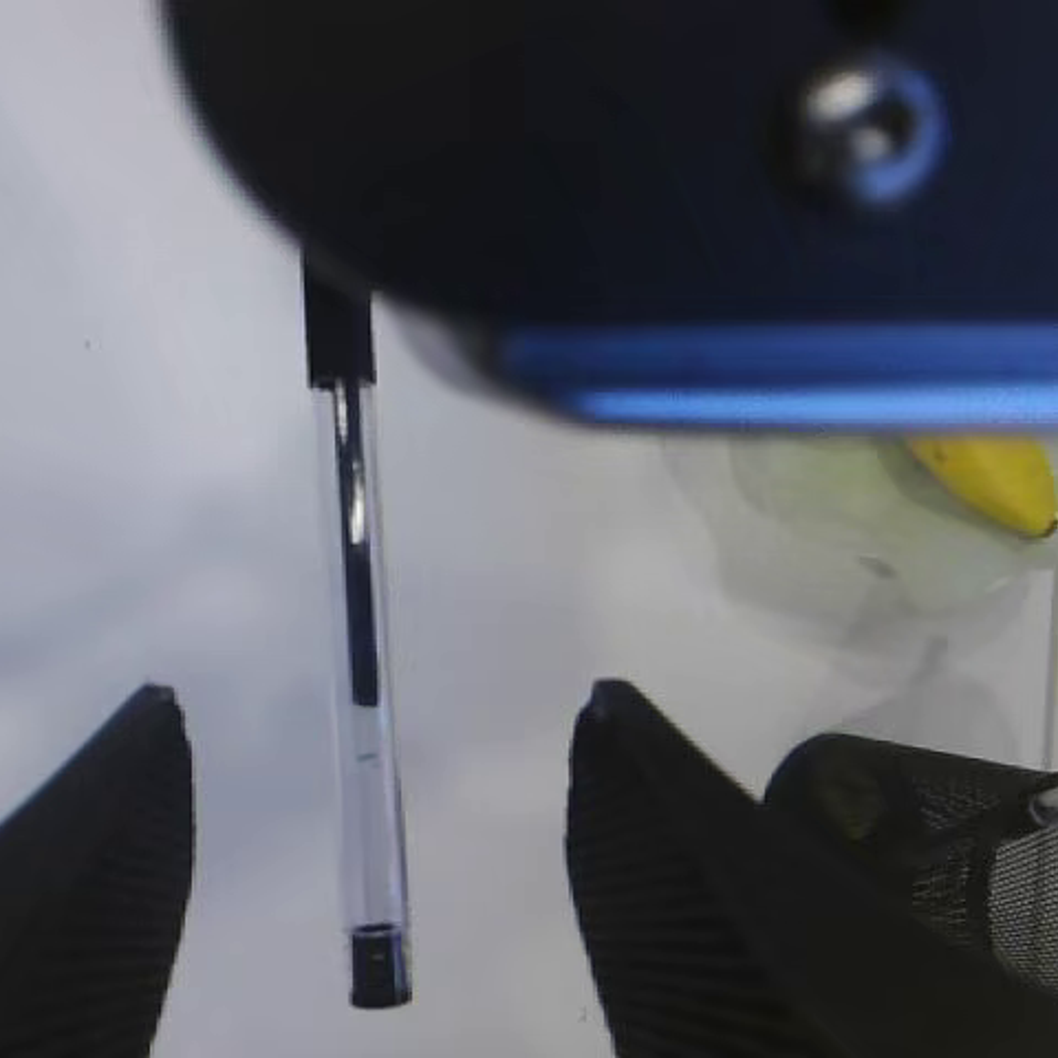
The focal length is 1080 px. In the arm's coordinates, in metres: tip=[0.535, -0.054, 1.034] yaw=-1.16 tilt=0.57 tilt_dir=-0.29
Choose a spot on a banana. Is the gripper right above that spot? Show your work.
Banana: pixel (997, 474)
Going straight down, the gripper lands at: (75, 565)
Error right in the picture ≈ 0.350 m
Error up in the picture ≈ 0.027 m
Picture right, in the arm's axes = (cos(yaw), sin(yaw)) = (cos(-1.16), sin(-1.16)) = (0.399, -0.917)
Picture up, in the arm's axes = (-sin(yaw), cos(yaw)) = (0.917, 0.399)
Move = error right · picture right + error up · picture up = 0.350 · (0.399, -0.917) + 0.027 · (0.917, 0.399) = (0.164, -0.310) m
New position = tip + move = (0.535, -0.054) + (0.164, -0.310) = (0.699, -0.364) m
Length of the move = √(0.164² + (-0.310)²) = 0.351 m
Lined up (within 0.02 m)? 0.351 ≥ 0.02, so no
